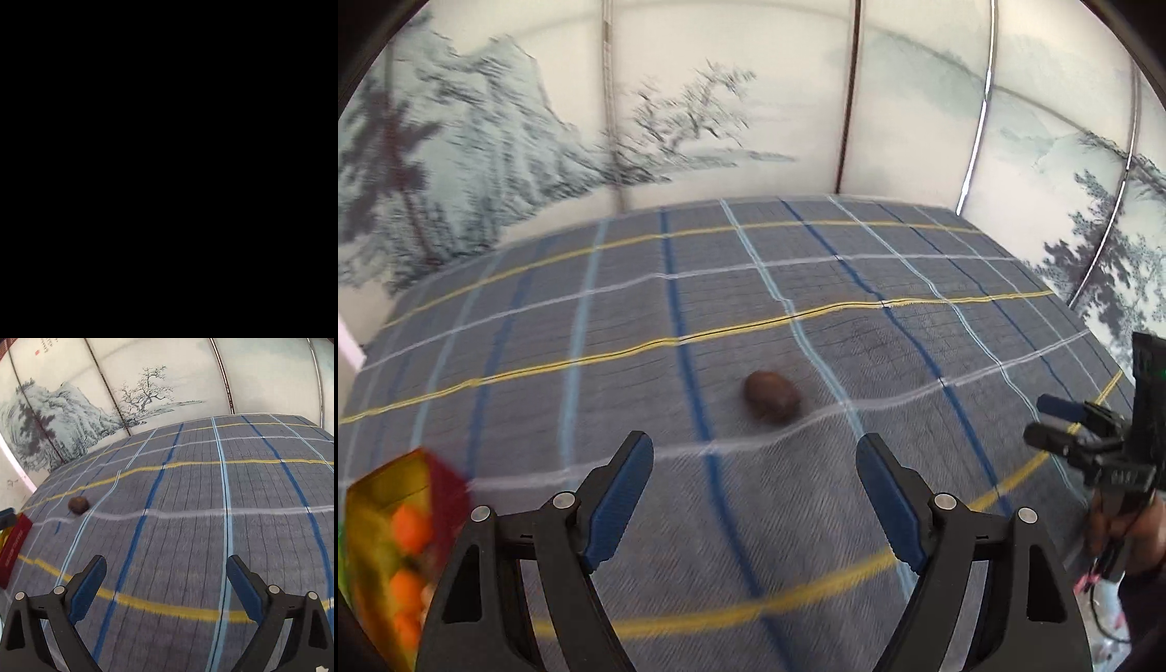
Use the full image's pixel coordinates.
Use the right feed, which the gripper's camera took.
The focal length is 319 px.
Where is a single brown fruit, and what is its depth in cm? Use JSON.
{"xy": [771, 397], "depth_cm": 21.1}
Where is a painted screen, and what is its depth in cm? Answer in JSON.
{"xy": [701, 119], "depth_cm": 50.1}
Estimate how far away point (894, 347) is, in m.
0.281
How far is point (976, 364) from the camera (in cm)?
27.4
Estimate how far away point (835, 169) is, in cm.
64.9
